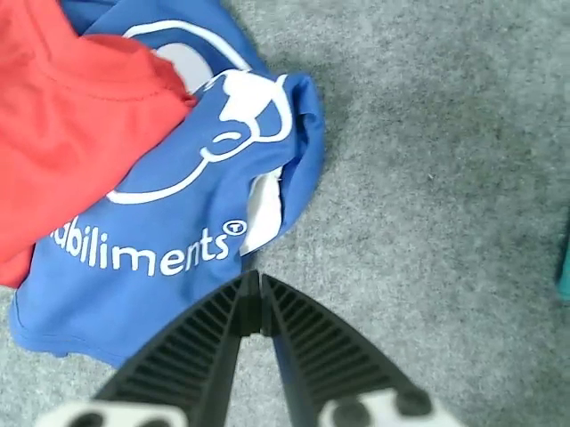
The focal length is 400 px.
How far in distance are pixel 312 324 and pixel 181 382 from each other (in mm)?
35

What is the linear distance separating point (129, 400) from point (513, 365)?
246 mm

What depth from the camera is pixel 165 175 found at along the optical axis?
7.29 inches

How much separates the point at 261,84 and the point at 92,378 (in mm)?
236

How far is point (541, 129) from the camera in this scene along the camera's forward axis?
235mm

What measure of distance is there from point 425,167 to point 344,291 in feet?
0.300

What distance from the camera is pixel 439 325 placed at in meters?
0.250

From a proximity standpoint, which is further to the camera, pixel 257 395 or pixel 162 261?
pixel 257 395

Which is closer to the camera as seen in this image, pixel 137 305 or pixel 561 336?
pixel 137 305

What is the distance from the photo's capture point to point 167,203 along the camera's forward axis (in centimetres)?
18.9

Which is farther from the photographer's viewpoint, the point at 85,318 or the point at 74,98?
the point at 85,318

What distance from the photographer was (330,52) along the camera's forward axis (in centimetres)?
24.5

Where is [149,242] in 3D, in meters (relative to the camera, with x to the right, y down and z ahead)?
(-0.064, 0.013, 0.192)

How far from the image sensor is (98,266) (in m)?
0.197

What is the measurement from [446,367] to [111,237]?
21.0 cm

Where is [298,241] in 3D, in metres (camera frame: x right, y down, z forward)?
(0.010, 0.017, 0.256)

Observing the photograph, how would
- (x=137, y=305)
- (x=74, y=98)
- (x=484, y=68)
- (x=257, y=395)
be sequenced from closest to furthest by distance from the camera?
(x=74, y=98)
(x=137, y=305)
(x=484, y=68)
(x=257, y=395)

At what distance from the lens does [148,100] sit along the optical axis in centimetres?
17.8

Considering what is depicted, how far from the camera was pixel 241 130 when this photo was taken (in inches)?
7.25

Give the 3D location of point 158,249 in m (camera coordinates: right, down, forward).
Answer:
(-0.060, 0.017, 0.194)

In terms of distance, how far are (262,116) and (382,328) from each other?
0.505 ft

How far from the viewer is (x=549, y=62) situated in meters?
0.231

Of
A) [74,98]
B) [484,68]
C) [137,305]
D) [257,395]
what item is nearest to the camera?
[74,98]
